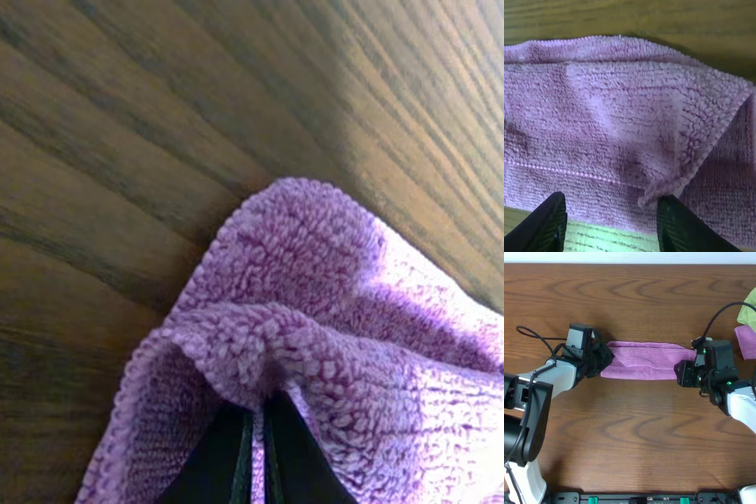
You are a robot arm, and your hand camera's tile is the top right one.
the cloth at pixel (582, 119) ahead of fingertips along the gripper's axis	5 cm
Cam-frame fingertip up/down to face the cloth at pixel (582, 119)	Up
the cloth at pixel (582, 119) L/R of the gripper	Left
